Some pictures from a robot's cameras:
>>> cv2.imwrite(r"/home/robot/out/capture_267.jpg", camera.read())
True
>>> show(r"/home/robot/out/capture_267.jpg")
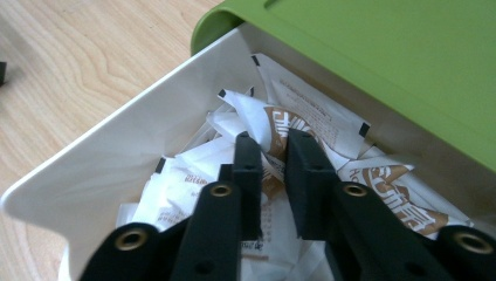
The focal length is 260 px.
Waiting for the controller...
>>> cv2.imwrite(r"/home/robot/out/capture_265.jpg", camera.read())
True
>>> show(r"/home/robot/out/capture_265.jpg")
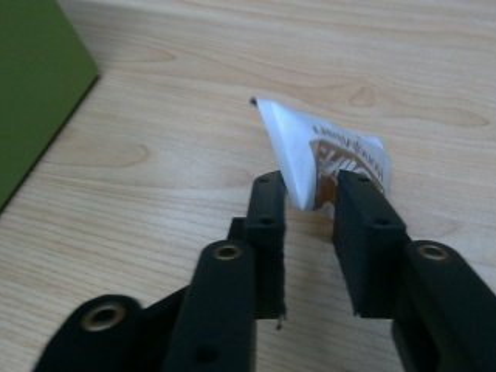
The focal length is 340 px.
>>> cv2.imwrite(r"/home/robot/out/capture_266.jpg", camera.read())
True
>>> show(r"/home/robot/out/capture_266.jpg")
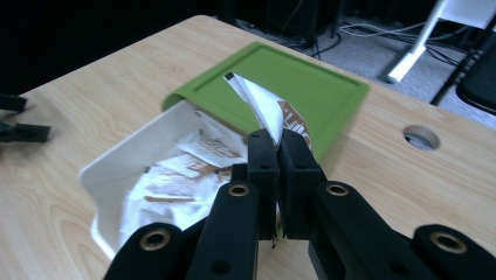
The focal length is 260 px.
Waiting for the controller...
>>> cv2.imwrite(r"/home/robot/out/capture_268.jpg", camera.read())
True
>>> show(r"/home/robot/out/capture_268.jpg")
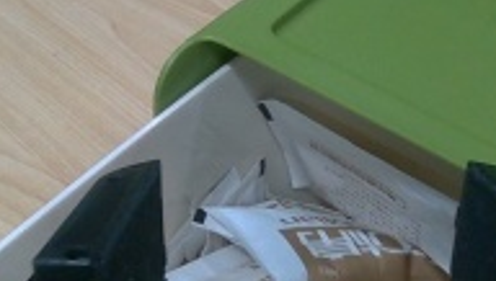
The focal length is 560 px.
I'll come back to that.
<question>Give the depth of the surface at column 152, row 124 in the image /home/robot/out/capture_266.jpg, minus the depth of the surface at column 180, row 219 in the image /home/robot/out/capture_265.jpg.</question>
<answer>85mm</answer>
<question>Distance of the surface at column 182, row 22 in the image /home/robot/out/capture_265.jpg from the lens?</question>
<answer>~205mm</answer>
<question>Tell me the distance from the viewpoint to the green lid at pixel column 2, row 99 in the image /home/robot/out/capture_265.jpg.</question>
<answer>~139mm</answer>
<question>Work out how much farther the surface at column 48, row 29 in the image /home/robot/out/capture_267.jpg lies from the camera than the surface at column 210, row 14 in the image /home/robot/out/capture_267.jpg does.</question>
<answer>~177mm</answer>
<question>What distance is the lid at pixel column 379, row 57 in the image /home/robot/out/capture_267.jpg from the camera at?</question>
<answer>~95mm</answer>
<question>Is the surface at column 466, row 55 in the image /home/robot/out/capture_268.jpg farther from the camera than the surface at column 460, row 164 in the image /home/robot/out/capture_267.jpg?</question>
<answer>yes</answer>
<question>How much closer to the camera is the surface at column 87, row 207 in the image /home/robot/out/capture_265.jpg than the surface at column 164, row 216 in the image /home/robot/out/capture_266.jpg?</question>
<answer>58mm</answer>
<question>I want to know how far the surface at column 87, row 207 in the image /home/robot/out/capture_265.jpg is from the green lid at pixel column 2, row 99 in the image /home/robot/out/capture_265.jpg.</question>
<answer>~52mm</answer>
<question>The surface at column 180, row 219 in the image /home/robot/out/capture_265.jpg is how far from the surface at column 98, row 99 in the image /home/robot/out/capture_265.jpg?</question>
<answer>~85mm</answer>
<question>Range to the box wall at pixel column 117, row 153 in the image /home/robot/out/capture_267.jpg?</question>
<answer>~105mm</answer>
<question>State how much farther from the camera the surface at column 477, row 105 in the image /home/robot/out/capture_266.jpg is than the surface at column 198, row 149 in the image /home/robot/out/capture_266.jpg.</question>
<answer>~455mm</answer>
